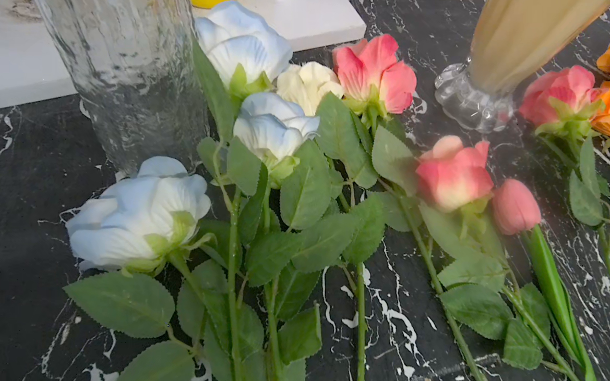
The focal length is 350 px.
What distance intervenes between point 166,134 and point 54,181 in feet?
0.327

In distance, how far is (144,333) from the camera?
0.227 meters

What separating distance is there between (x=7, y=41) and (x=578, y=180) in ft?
1.643

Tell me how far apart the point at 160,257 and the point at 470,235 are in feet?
0.758

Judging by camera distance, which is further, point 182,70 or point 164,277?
point 164,277

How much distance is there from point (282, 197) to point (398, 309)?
0.119 metres

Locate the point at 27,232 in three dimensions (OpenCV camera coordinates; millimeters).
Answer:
(-188, 28, 254)

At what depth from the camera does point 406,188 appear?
293 millimetres

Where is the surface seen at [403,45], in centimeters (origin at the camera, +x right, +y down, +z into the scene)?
(12.0, -16.3, 42.4)

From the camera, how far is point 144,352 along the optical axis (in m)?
0.222

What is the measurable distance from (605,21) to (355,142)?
533mm

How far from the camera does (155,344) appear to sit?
0.225 meters

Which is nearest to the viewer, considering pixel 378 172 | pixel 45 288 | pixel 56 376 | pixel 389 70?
pixel 56 376

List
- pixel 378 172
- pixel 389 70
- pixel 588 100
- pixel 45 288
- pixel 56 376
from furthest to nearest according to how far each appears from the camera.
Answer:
pixel 588 100
pixel 389 70
pixel 378 172
pixel 45 288
pixel 56 376

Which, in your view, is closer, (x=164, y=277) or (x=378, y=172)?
(x=164, y=277)

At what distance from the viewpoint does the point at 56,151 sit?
28.9 cm

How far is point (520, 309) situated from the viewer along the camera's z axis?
0.858ft

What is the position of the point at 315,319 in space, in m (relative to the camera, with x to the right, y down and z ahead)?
(0.007, 0.076, 0.217)

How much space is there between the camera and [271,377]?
0.729 ft

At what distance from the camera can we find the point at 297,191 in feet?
0.824

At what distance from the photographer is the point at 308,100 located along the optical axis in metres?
0.298

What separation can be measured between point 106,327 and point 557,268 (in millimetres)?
363

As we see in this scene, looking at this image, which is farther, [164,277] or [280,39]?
[280,39]
